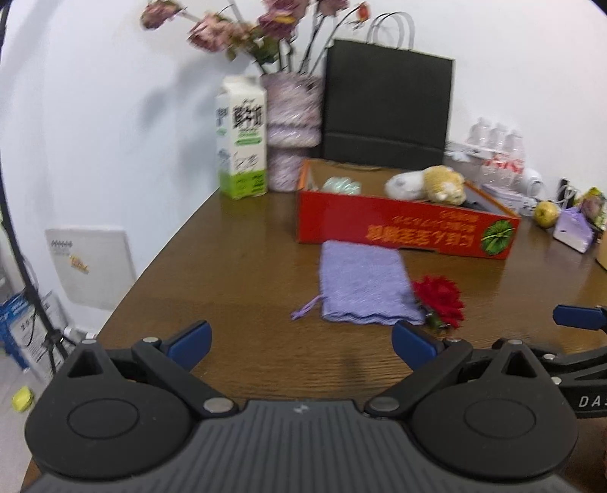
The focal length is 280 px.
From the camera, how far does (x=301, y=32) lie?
504 millimetres

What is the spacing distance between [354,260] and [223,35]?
39.6 cm

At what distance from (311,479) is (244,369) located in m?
0.165

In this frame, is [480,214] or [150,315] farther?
[480,214]

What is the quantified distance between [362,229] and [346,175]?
228 millimetres

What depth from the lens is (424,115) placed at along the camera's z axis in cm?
48.1

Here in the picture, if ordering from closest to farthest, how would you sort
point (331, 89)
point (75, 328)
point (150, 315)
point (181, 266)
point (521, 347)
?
point (521, 347) < point (150, 315) < point (181, 266) < point (331, 89) < point (75, 328)

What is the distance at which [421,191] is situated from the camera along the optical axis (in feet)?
1.406

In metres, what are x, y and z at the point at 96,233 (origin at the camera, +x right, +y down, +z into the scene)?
(-0.663, -0.061, 0.736)

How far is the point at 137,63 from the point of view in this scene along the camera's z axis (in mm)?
519

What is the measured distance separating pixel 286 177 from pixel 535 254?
514 mm

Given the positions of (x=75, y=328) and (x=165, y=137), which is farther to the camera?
(x=75, y=328)

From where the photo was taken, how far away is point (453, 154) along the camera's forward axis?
20.33 inches

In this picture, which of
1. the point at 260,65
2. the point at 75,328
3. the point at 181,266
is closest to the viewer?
the point at 181,266

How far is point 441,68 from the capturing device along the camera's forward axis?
427mm

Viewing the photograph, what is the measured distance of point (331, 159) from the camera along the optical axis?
1.768 ft

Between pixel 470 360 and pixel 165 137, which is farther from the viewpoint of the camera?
pixel 165 137

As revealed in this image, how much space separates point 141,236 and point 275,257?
0.616 m

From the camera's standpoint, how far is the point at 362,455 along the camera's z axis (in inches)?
1.70

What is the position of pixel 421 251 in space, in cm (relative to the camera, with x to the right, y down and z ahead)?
(16.3, -0.1, 36.3)

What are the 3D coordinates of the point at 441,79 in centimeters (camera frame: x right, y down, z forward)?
(27.8, -34.6, 43.7)

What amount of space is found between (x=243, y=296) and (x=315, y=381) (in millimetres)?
116

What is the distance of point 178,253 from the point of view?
13.12 inches
